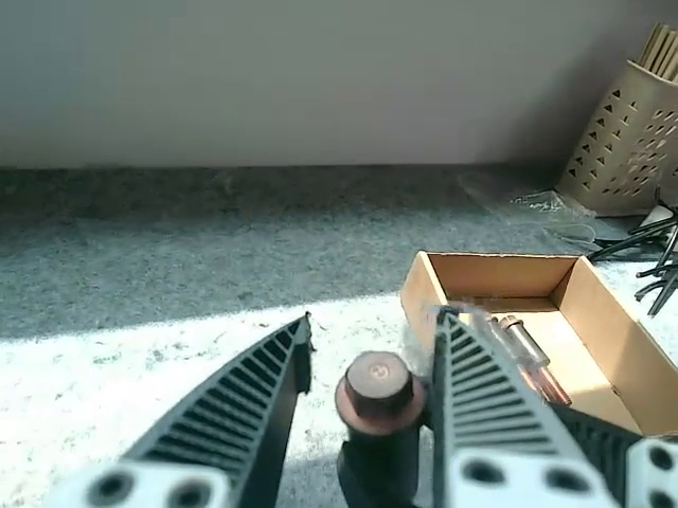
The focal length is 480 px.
(1) From this vantage point, how far off is the spot at pixel (103,276), in mm? Just the number.
Solution: 345
(2) What distance separates the spot at pixel (626,311) from the camera, in mm? Just the number.
Solution: 353
(3) If I'm looking through this camera, how far away is the spot at pixel (46,25), in mm? Just the number.
Solution: 356
